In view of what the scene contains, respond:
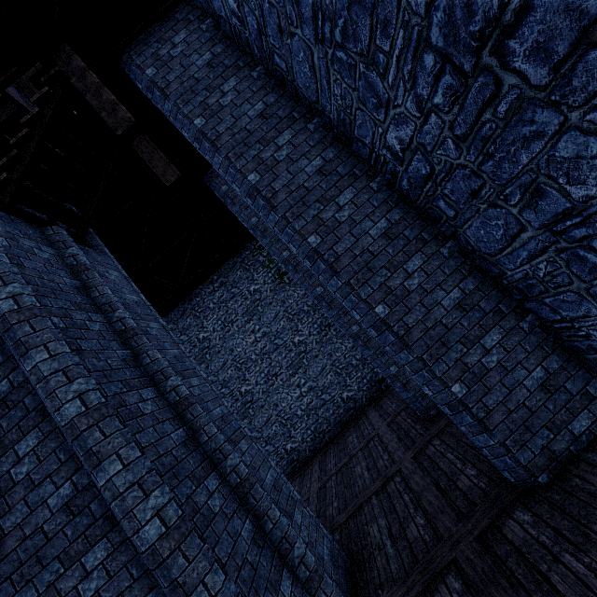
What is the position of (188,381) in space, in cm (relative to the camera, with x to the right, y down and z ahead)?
(-203, 154, 552)

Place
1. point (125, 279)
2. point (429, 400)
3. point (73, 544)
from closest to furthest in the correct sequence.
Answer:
point (73, 544) < point (125, 279) < point (429, 400)

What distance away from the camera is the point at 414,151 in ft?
12.4

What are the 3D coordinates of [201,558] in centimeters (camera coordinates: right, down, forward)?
(-96, 258, 296)

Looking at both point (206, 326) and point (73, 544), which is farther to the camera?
point (206, 326)

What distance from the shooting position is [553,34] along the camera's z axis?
77.7 inches

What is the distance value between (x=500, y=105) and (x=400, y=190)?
2.10 m

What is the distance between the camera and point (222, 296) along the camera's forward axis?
1540cm

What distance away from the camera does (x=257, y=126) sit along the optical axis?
5.13 m

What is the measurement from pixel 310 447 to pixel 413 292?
11752 millimetres

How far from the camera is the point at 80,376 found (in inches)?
134

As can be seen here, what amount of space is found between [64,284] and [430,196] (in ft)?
18.2

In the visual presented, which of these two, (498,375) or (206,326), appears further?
(206,326)

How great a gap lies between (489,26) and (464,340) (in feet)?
11.3

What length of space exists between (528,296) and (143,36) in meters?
7.99

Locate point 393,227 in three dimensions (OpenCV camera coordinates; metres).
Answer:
(1.46, -1.10, 4.62)

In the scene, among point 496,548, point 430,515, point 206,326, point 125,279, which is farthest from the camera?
point 206,326

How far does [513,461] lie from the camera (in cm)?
397

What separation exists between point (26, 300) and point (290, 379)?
38.8 ft

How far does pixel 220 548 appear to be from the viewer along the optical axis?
325cm

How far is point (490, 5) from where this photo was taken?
2.12 meters

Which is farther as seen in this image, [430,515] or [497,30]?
[430,515]

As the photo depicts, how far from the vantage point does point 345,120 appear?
449cm
